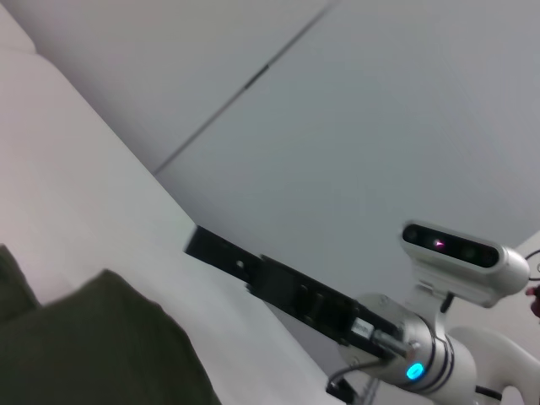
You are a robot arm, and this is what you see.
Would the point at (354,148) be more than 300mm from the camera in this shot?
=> yes
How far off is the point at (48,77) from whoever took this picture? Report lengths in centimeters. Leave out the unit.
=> 62.9
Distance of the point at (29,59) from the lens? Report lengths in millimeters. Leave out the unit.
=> 619
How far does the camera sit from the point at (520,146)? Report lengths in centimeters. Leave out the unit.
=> 65.6
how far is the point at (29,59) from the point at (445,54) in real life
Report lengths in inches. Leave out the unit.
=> 20.0
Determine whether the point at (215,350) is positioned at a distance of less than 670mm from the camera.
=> yes
